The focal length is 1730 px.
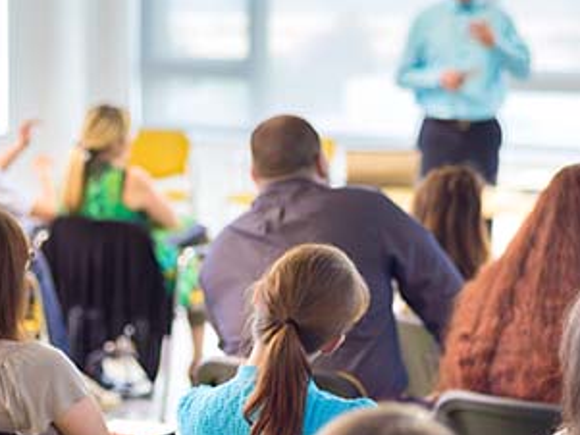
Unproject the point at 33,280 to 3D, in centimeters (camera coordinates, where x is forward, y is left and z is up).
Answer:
(625, 93, -23)

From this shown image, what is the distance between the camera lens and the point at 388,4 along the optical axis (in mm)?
10810

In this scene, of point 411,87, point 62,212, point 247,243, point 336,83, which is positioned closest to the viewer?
point 247,243

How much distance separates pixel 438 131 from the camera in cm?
801

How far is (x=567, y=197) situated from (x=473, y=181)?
1.14 meters

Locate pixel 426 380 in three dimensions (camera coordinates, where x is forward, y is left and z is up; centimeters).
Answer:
(494, -39, -47)

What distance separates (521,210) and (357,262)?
9.01ft

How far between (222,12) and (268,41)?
16.1 inches

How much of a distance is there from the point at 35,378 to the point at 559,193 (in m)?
1.34

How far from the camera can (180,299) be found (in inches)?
299

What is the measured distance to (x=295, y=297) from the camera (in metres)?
2.91

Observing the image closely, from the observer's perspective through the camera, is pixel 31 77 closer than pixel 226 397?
No

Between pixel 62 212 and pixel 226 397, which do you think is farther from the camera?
pixel 62 212

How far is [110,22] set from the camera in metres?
11.6

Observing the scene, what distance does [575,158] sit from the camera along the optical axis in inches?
394

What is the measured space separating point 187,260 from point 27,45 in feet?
16.3

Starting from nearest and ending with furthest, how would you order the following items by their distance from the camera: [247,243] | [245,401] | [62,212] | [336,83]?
[245,401] < [247,243] < [62,212] < [336,83]

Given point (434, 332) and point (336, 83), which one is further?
point (336, 83)

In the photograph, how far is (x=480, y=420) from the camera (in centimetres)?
360

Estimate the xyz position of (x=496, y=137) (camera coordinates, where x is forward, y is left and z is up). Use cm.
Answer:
(803, -96, 37)

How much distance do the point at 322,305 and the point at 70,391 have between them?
694mm

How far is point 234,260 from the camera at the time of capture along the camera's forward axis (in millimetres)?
4647

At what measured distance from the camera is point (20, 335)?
3467 millimetres
